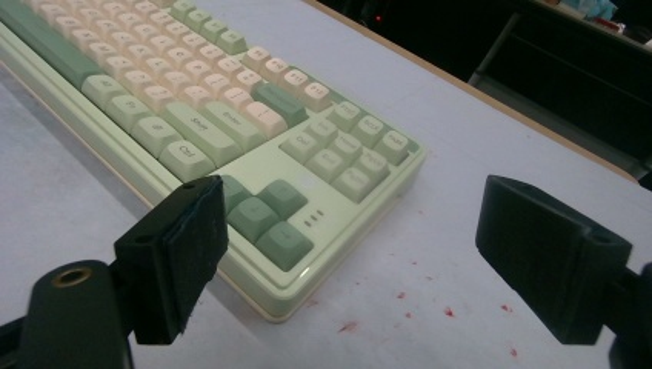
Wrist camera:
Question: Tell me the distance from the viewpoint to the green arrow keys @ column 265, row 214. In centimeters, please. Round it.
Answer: I'd estimate 15 cm.

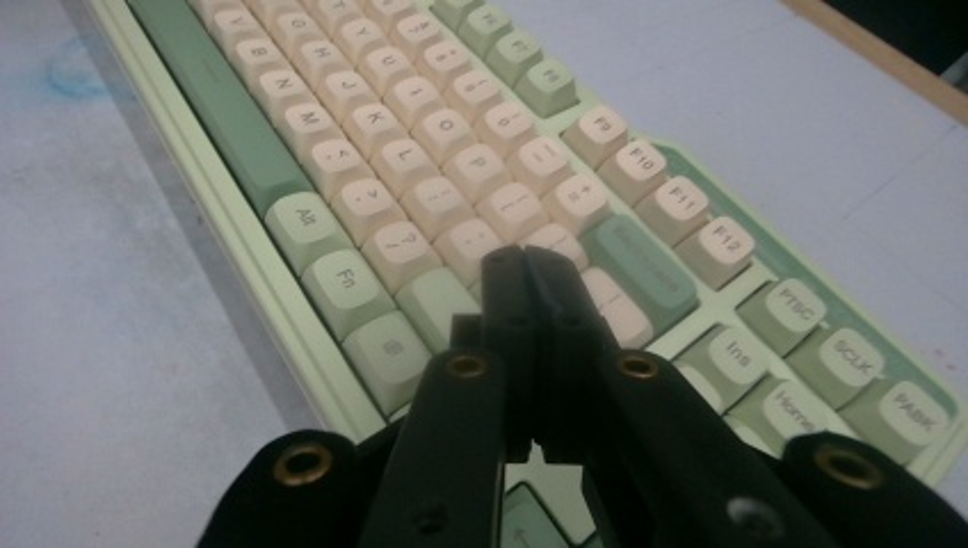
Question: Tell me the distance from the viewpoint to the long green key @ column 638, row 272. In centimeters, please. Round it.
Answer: I'd estimate 14 cm.

